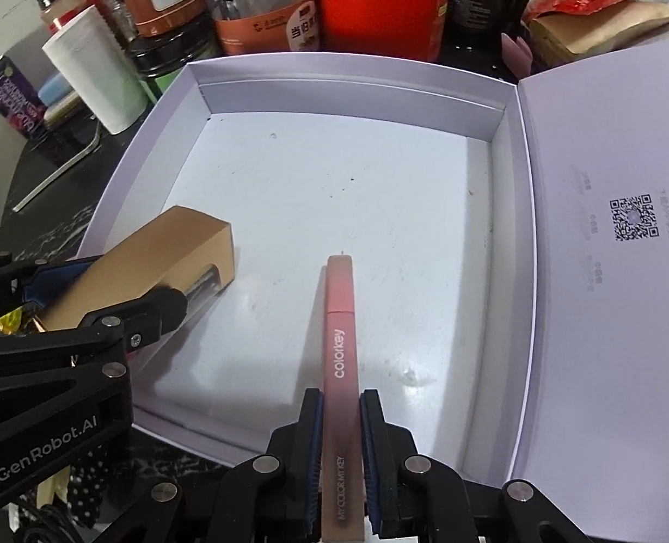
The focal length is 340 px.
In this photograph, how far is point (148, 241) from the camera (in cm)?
14.3

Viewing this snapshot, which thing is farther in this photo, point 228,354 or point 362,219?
point 362,219

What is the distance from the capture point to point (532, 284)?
113 mm

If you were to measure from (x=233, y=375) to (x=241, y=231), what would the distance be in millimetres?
84

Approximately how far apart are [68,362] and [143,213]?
142 mm

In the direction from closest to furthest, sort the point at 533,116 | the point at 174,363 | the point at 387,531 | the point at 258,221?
the point at 387,531 → the point at 533,116 → the point at 174,363 → the point at 258,221

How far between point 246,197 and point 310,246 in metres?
0.06

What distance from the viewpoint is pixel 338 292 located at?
5.78 inches

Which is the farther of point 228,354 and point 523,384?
point 228,354

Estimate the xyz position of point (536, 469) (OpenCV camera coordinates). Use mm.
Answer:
(68, 64, 82)

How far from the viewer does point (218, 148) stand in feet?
0.73

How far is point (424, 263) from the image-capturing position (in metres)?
0.18

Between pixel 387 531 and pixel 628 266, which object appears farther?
pixel 628 266

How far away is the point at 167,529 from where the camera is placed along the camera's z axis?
1.74 inches

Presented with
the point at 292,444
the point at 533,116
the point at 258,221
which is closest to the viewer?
the point at 292,444

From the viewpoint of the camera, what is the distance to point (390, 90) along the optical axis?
7.59 inches

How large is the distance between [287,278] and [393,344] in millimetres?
67

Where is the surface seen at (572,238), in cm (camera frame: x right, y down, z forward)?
(9.1, -1.6, 10.5)

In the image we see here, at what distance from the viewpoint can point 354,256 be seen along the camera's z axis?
0.18 m

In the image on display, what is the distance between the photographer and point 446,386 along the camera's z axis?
0.15 metres

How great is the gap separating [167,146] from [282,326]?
0.15 m

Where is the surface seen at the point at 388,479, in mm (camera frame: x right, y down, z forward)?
(12, 46, 64)

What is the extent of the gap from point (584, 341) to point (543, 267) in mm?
35
